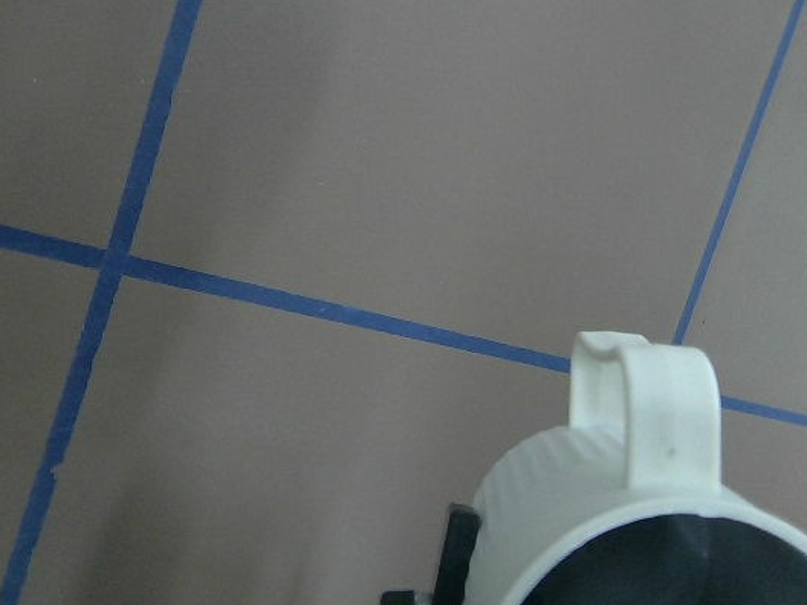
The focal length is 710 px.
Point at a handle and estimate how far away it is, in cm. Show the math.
Position in the image: (651, 393)
Edge pixels: (643, 485), (648, 343)
Apparent size = sqrt((648 - 643)^2 + (485 - 343)^2) = 142 px
Real size: about 3.4 cm
Depth = focal length * real size / apparent size = 710 * 3.4 / 142 = 17.0 cm
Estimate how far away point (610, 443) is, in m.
0.191
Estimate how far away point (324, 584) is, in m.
0.420
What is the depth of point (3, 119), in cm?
29.7
